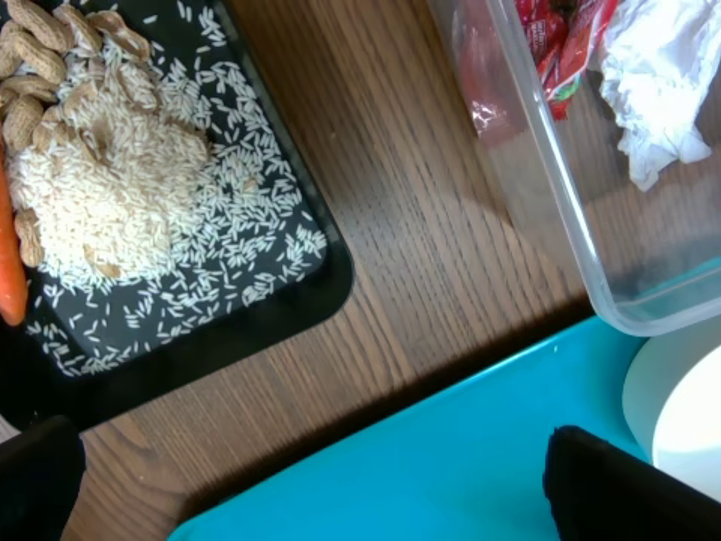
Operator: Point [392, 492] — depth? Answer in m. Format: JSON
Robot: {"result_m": 0.309}
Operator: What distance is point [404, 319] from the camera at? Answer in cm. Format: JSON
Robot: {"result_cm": 27.6}
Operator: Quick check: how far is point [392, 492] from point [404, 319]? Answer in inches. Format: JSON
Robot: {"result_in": 4.6}
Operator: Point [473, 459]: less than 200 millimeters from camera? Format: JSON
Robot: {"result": false}
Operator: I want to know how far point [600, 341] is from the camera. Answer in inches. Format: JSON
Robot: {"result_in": 11.4}
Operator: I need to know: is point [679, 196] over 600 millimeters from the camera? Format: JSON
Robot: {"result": false}
